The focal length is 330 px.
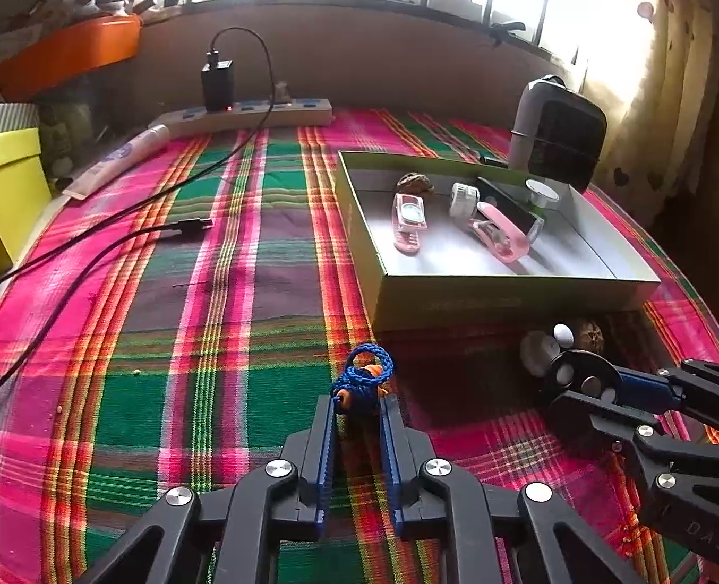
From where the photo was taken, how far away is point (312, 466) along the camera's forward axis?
0.248ft

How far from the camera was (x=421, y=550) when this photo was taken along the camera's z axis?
8.9 centimetres

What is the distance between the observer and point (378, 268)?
0.457 feet

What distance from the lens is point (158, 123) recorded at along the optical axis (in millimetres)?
338

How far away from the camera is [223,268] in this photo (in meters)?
0.18

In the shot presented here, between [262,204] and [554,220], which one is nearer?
[262,204]

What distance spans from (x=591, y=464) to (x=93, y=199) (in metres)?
0.43

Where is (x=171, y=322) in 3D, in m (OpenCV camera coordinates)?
(-0.097, 0.014, 0.149)

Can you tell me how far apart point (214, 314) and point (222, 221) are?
0.09m

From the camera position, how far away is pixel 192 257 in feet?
0.61

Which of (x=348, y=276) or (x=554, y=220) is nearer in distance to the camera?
(x=348, y=276)

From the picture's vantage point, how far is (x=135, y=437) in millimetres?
104

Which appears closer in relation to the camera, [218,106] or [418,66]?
[218,106]

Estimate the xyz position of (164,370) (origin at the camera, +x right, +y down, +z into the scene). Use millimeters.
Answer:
(-90, 35, 129)

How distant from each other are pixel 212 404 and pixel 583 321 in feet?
0.63

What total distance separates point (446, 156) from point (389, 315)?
289mm

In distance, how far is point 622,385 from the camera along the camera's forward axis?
11.6cm

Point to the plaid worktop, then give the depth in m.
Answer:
[229,300], 0.163 m

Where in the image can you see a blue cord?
(364, 372)
